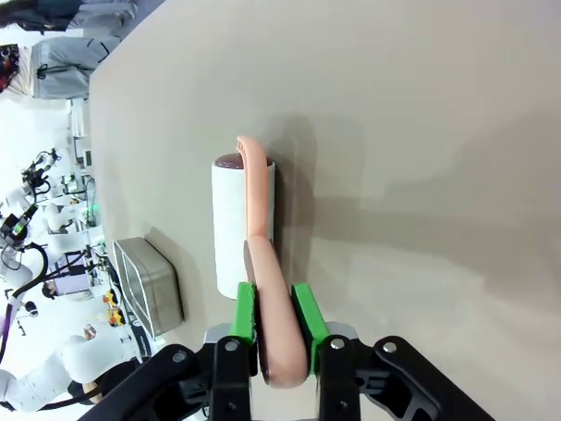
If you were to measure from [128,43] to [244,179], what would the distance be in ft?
1.487

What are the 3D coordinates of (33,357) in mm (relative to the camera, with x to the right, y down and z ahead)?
(-3103, 1815, 3075)

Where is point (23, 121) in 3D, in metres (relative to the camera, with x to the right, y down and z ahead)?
(-3.340, -1.171, 3.327)

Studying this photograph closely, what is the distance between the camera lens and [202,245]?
1.209 ft

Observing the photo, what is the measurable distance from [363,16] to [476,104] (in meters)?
0.079

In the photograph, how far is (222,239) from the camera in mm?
229

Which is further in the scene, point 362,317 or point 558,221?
point 362,317

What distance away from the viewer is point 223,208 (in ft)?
0.721

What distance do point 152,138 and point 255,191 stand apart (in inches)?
12.42

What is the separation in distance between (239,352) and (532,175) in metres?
0.134

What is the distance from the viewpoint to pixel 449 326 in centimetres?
15.5

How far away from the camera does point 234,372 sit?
89 millimetres

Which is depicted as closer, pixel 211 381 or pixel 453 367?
pixel 211 381

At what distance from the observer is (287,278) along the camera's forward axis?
0.840 ft

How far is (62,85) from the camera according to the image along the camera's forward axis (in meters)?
1.311

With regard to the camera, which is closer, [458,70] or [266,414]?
[458,70]

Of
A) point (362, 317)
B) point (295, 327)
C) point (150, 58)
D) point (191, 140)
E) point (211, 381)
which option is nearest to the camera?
point (211, 381)

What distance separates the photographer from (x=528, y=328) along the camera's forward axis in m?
0.120

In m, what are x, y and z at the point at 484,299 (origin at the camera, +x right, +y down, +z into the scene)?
(0.099, 0.043, 0.138)

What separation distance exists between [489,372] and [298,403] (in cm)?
20.1

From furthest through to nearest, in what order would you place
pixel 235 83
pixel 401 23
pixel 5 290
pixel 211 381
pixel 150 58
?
pixel 5 290, pixel 150 58, pixel 235 83, pixel 401 23, pixel 211 381

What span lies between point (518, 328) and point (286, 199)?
172mm

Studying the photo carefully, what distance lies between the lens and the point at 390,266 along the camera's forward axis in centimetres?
18.0
